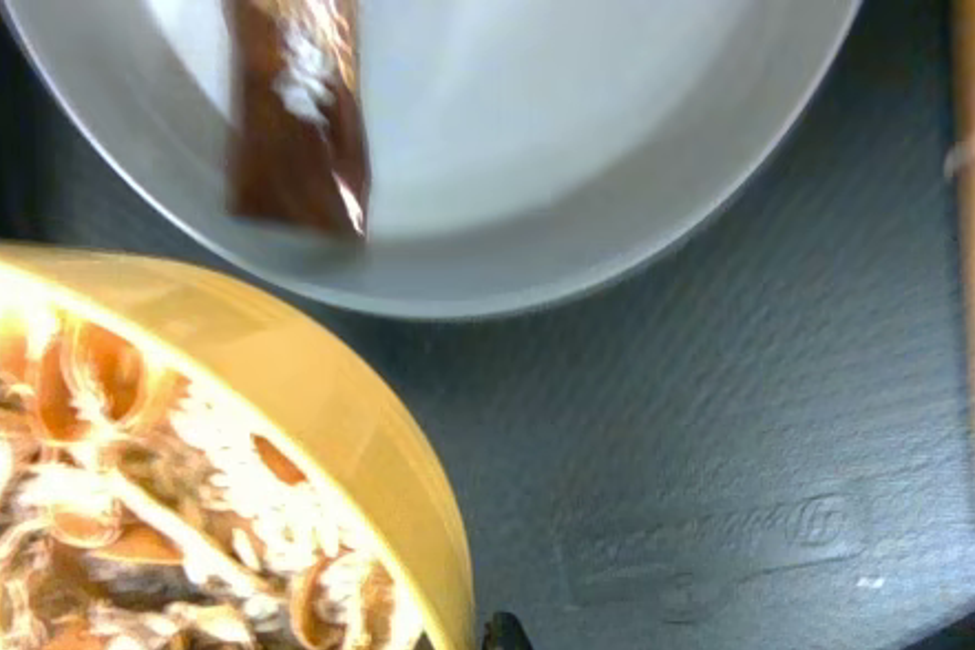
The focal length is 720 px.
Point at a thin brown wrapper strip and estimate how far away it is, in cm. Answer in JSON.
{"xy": [295, 164], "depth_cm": 16.0}
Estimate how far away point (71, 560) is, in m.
0.127
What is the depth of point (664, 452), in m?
0.198
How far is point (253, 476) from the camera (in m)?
0.124
